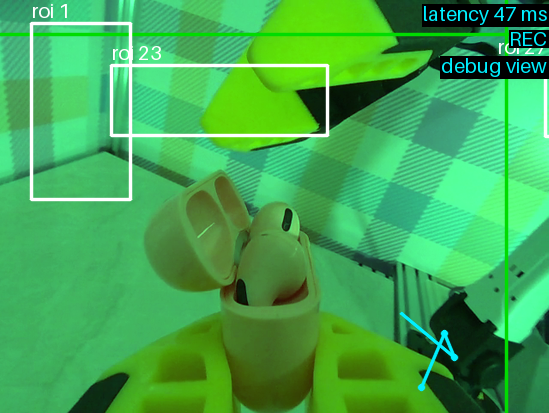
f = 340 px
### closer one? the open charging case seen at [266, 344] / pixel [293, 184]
open charging case seen at [266, 344]

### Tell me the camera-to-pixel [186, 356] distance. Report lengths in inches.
2.7

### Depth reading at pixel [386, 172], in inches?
27.0

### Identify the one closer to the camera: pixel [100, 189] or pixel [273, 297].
pixel [273, 297]

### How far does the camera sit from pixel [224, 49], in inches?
27.3

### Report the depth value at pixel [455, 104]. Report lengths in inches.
23.8

